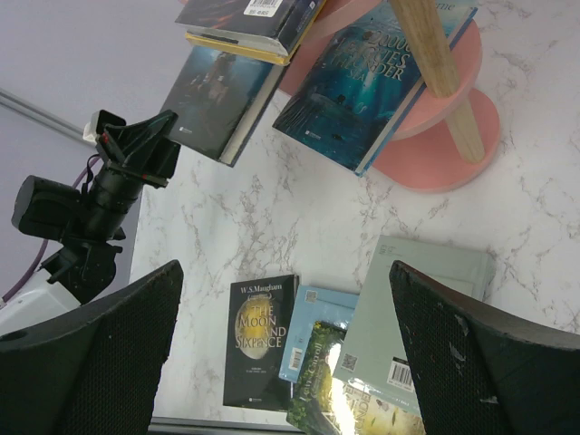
In the photo, does the wooden post appear to the left of the hand?
1. No 2. Yes
Answer:
1
camera to the wooden post distance pls
1. 13.5 cm 2. 27.9 cm
Answer:
2
how far ahead along the gripper direction is the grey book at pixel [373, 357]
1. 11.2 cm 2. 7.9 cm
Answer:
2
Which side of the fingers is the grey book at pixel [373, 357] on, and how far over?
1. right by 11.5 cm 2. left by 11.5 cm
Answer:
1
